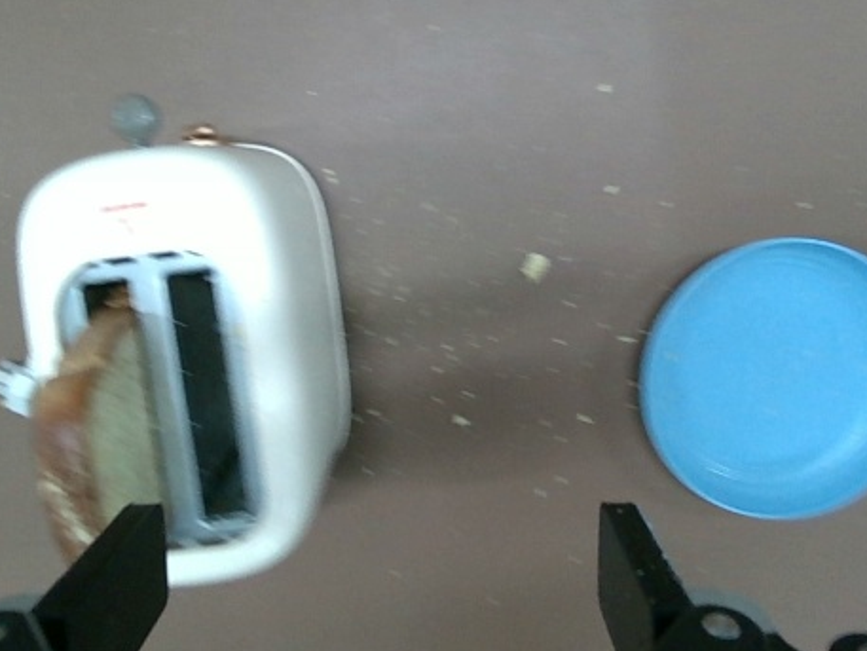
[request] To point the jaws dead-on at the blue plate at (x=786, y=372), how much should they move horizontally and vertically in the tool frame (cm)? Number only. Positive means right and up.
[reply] (26.5, -6.5)
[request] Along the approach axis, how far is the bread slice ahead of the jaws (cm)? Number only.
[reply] 13.4
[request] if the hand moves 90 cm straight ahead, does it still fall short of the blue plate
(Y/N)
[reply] N
